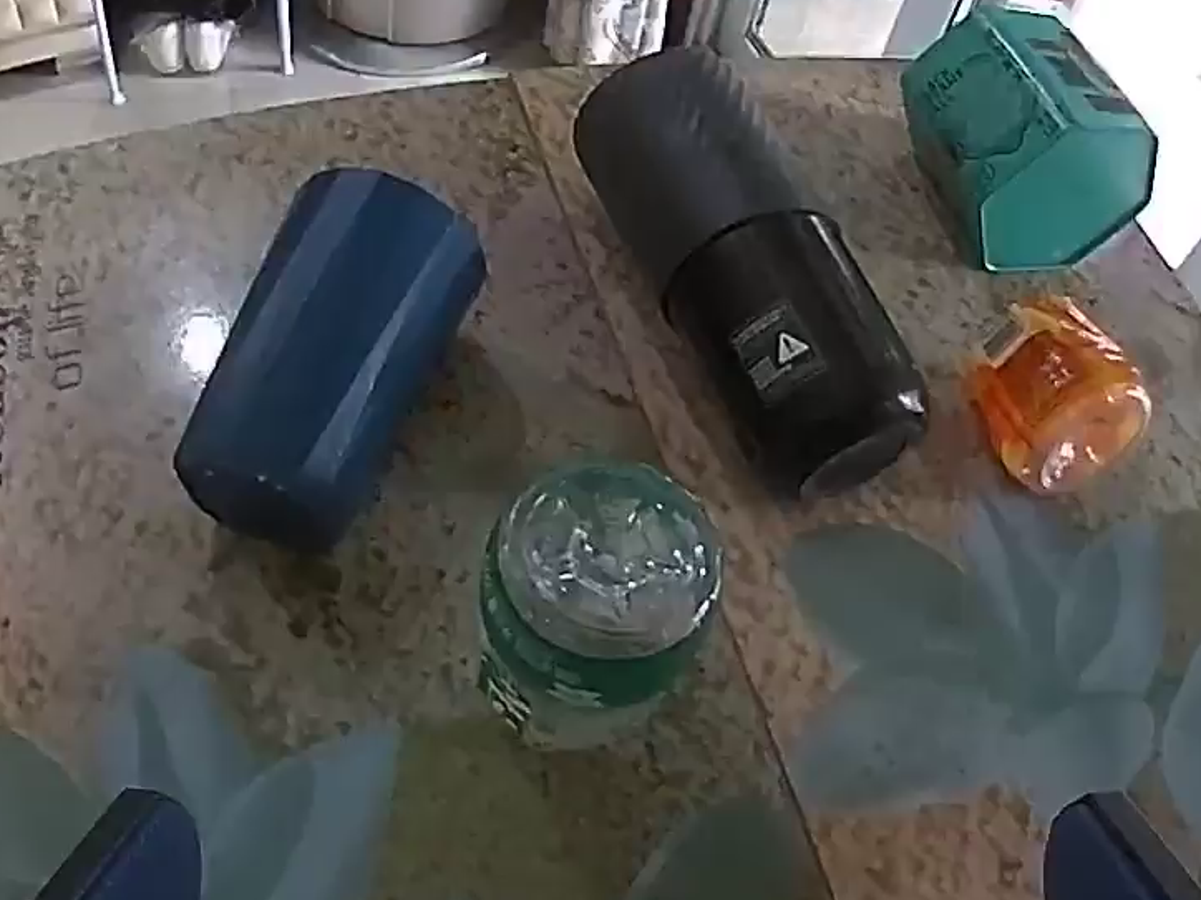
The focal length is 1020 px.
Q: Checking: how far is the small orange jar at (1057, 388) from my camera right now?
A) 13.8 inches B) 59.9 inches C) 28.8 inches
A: A
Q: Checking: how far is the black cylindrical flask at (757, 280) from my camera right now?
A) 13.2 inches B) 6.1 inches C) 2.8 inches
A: A
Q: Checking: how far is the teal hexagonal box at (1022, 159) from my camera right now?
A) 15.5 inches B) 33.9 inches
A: A
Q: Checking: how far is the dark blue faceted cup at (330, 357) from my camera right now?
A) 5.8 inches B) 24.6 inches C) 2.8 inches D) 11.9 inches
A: D
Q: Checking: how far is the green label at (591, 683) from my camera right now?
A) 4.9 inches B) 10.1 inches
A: B
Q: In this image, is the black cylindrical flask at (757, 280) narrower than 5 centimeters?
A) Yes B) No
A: B
